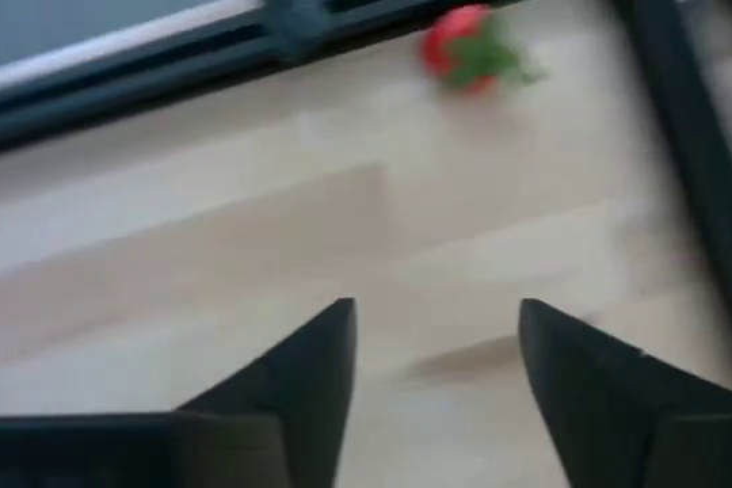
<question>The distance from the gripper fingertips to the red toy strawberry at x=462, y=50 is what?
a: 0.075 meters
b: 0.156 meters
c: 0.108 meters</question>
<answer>c</answer>
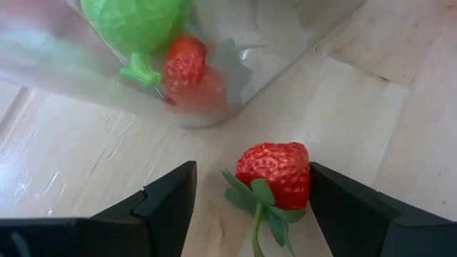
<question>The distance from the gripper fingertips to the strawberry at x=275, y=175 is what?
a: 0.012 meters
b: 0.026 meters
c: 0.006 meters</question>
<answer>b</answer>
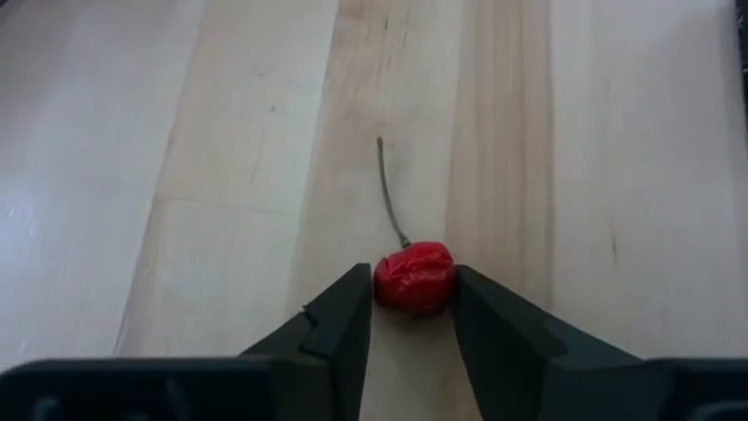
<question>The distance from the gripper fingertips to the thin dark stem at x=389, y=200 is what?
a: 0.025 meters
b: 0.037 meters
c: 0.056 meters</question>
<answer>a</answer>
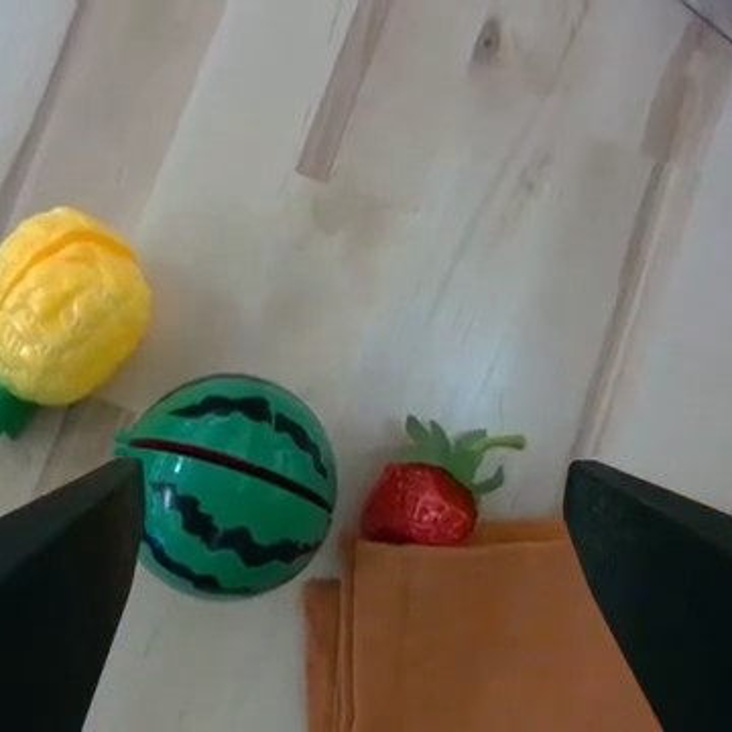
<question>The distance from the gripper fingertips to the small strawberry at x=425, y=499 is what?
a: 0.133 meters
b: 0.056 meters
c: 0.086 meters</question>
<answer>c</answer>
